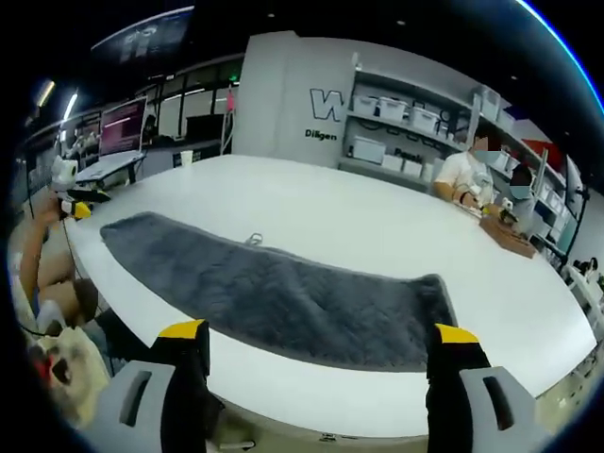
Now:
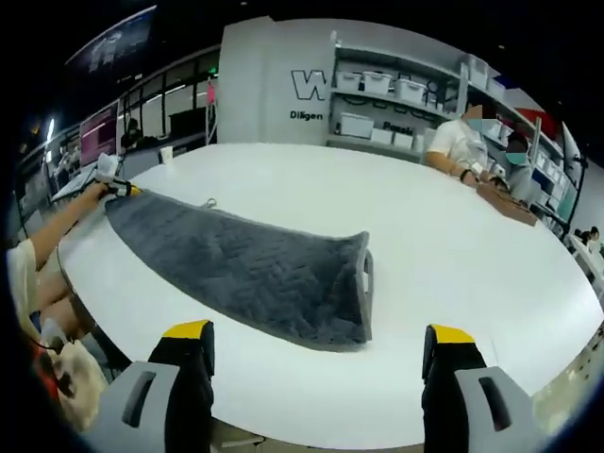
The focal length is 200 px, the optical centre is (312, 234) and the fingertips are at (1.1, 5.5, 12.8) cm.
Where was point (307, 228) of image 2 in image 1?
[316, 256]
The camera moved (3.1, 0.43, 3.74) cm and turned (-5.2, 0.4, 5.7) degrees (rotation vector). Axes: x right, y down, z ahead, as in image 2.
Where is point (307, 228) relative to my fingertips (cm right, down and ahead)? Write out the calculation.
In image 1: (316, 256)
Lens distortion: small
Without the rotation = (316, 256) rotated by (5.2, -0.4, -5.7) degrees = (316, 237)
Disparity in x = 316 - 307 = 9 px, too small to triangulate
Depth by eye ≈ 35.6 cm
Right of the camera = (x - centre x) * depth / focal length = (307 - 312) * 35.6 / 200 = -0.9 cm
Down from the camera = (y - centre y) * depth / focal length = (228 - 234) * 35.6 / 200 = -1.1 cm
From the fingertips = (right, down, depth) - fingertips = (-0.9, -1.1, 35.6) - (1.1, 5.5, 12.8) = (-2.0, -6.6, 22.8) cm
Between the fingers? no
